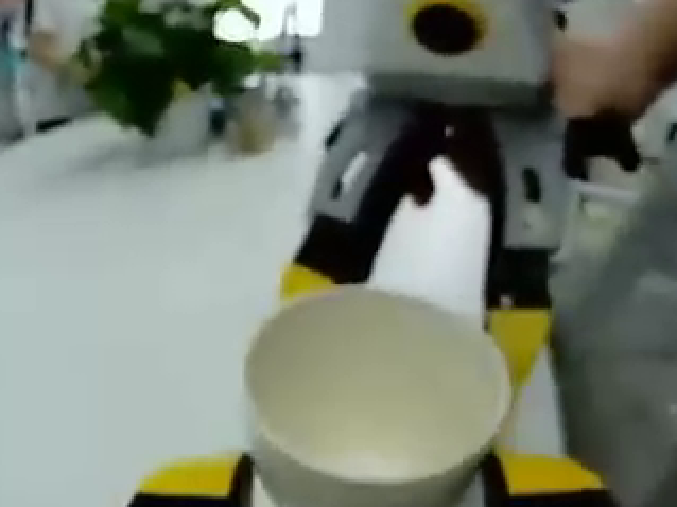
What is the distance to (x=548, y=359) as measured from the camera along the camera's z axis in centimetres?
29.4

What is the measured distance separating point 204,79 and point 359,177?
0.628 metres

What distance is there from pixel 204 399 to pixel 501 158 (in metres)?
0.219

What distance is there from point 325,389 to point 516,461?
0.195 feet

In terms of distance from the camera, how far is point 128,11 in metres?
0.630

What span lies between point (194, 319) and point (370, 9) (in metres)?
0.268

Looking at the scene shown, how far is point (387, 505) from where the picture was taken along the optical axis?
9.2cm

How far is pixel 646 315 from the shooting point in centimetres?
25.3

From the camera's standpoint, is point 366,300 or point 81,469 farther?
point 81,469

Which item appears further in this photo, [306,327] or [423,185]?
[423,185]

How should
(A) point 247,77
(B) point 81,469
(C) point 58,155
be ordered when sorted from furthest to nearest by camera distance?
1. (C) point 58,155
2. (A) point 247,77
3. (B) point 81,469

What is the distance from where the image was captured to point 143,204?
554 mm

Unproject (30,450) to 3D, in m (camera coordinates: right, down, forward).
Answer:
(-0.190, 0.119, 0.210)

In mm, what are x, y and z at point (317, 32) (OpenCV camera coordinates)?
(-258, -2514, 4721)

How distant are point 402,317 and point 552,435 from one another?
17.0cm

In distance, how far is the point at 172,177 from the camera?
645 millimetres

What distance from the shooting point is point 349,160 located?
0.595 feet

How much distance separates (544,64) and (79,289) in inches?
15.90

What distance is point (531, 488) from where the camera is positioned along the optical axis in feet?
0.275

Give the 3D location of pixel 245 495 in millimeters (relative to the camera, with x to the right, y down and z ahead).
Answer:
(-22, 56, 93)

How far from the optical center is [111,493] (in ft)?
0.642

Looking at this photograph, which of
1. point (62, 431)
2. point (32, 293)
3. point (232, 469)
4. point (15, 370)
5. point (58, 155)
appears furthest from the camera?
point (58, 155)
